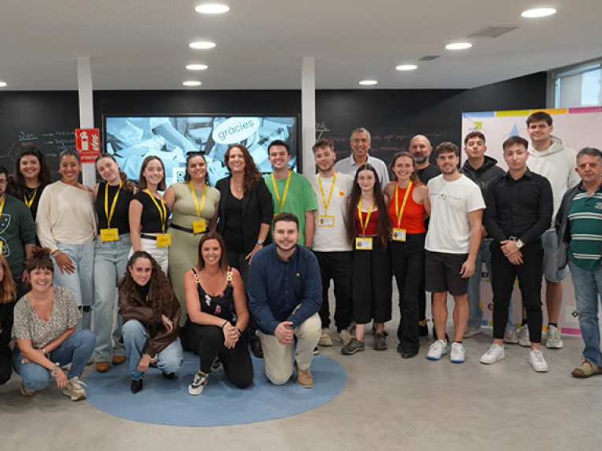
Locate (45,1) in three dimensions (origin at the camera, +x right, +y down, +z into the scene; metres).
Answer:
(-1.46, -1.28, 3.36)

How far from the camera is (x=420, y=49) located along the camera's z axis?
17.1 feet

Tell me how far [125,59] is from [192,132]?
224cm

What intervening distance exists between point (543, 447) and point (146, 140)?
5.74 metres

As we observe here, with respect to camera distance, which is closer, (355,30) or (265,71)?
(355,30)

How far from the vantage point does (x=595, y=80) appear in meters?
7.21

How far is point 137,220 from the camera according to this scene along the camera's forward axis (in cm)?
410

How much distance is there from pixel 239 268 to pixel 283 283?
64 cm

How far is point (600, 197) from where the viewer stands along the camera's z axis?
3.85 metres

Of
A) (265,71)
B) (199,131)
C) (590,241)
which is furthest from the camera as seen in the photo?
(199,131)

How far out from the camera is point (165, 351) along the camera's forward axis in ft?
12.7

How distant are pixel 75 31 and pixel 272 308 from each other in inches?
92.6

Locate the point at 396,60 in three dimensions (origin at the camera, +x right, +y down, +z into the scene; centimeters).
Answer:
(90, -156, 576)

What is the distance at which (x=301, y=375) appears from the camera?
3.94 metres

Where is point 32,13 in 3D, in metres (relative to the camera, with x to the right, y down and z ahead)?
(-1.64, -1.30, 3.60)

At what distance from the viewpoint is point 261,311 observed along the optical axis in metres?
3.88

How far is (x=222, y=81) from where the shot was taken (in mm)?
6892

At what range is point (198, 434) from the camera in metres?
3.20

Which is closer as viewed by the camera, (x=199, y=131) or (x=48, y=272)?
(x=48, y=272)

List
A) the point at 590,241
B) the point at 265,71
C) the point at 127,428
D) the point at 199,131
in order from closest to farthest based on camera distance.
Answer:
the point at 127,428, the point at 590,241, the point at 265,71, the point at 199,131

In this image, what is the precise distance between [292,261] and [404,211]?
1.03 metres

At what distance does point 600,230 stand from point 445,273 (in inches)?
40.1

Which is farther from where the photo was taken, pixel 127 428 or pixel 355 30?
pixel 355 30
